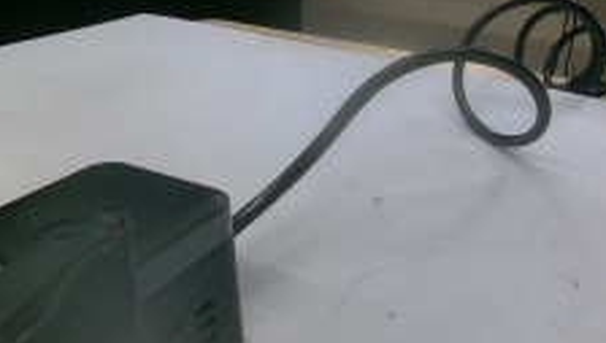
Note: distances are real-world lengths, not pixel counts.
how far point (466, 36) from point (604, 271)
It's about 21.7 cm.

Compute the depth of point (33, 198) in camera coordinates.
The depth is 18.5 cm.

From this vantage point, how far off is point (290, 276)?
23.8 cm or so.

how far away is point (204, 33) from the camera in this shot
Looks like 60.7 cm.

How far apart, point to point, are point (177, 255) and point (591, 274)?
Close to 16.6 cm.

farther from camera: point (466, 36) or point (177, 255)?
I think point (466, 36).

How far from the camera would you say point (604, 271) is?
It's roughly 22.9 cm from the lens.

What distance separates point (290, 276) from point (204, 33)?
Approximately 42.1 cm.

